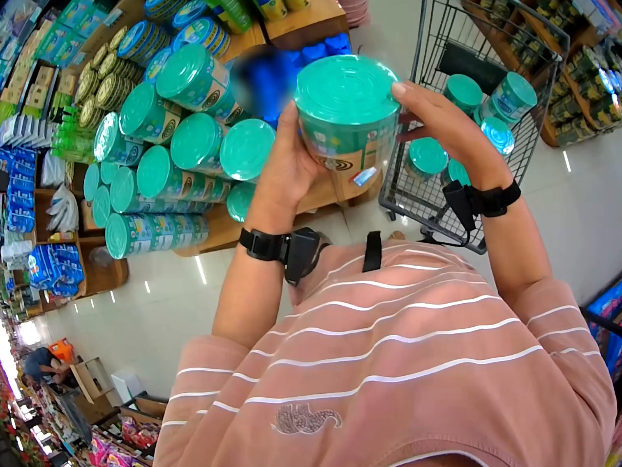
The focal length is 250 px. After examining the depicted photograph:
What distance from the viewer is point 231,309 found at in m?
0.317

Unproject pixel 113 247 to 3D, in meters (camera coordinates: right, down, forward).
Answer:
(-0.594, 0.040, 0.587)

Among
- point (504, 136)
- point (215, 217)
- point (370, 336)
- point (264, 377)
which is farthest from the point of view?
point (215, 217)

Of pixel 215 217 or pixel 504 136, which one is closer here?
pixel 504 136

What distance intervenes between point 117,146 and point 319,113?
0.534m

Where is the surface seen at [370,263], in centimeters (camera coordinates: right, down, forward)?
(8.4, 4.2, 35.0)

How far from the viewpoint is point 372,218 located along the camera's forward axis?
4.218ft

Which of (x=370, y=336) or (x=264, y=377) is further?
(x=370, y=336)

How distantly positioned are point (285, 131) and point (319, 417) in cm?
28.6

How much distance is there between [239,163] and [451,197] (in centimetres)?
41.4

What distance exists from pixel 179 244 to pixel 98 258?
158.2 cm

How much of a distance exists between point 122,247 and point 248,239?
0.527 m

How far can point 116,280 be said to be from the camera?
1677 mm

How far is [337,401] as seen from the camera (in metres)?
0.151

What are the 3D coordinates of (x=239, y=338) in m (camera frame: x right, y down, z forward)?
(-0.098, 0.143, 0.313)

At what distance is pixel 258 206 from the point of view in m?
0.314

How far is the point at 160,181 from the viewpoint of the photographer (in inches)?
21.15

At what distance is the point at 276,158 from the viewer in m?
0.293

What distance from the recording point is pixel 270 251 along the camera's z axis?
326 mm

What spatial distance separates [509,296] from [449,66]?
82.1cm

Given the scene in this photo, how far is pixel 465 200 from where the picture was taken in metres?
0.292

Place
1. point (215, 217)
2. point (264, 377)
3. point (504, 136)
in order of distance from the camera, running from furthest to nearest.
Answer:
point (215, 217) > point (504, 136) > point (264, 377)
